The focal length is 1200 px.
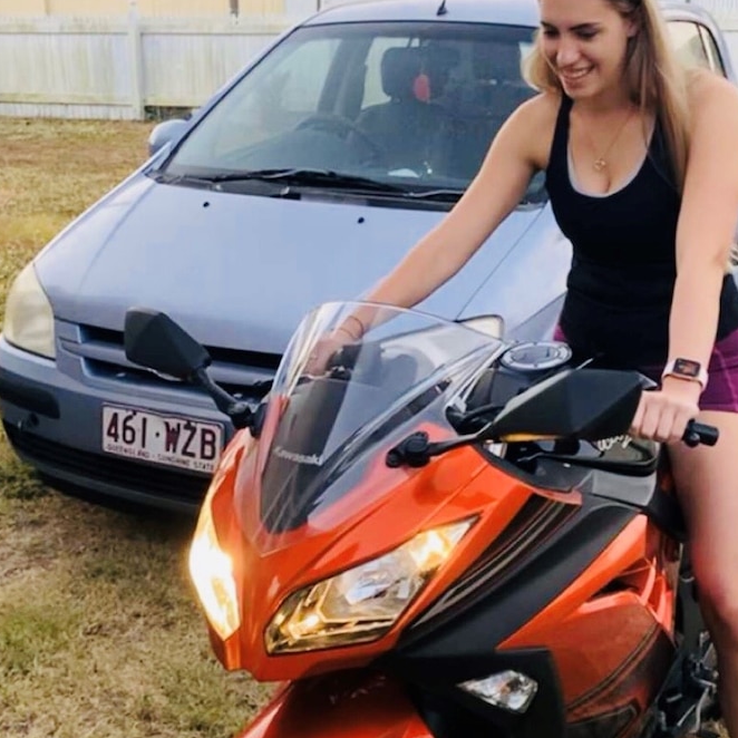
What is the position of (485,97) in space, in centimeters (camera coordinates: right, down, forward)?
(43, -100, 444)

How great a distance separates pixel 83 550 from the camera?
398 cm

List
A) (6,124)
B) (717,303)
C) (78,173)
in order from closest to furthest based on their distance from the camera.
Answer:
(717,303)
(78,173)
(6,124)

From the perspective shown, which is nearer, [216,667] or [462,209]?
[462,209]

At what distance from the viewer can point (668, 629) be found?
88.7 inches

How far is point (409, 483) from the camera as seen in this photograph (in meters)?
1.85

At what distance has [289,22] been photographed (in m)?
15.2

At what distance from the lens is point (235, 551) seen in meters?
1.92

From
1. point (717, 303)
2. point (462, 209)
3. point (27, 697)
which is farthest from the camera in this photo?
point (27, 697)

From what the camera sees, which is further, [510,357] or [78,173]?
[78,173]

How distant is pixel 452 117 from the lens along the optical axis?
4.41 metres

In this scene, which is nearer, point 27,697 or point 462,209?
point 462,209

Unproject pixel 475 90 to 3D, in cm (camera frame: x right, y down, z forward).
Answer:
(40, -103, 447)

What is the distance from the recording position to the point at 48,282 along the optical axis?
3838 mm

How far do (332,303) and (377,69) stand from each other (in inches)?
109

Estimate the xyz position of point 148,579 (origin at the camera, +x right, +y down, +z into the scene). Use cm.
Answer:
(-69, 66, 378)

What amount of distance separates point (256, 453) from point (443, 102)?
2.73 metres

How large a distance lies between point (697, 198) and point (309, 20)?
331 cm

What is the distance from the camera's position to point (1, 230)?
8986 mm

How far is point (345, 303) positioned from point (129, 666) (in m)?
1.62

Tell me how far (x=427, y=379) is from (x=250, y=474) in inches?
13.3

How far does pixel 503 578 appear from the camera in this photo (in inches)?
75.1

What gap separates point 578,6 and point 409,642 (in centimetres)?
117
